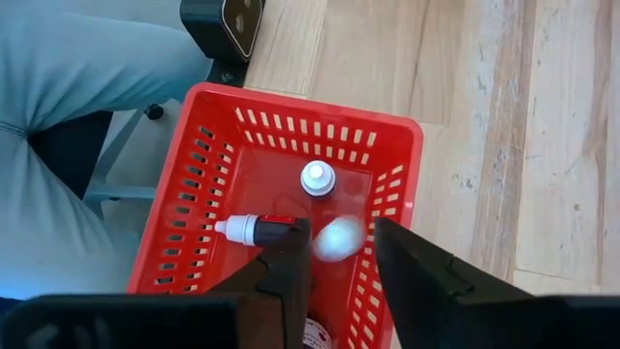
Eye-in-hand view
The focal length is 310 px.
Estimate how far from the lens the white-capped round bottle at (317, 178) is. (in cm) ~15.8 centimetres
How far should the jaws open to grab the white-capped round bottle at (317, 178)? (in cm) ~1.7 centimetres
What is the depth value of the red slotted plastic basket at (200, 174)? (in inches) ~6.6 inches
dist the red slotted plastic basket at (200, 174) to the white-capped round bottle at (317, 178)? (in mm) ~64 millimetres
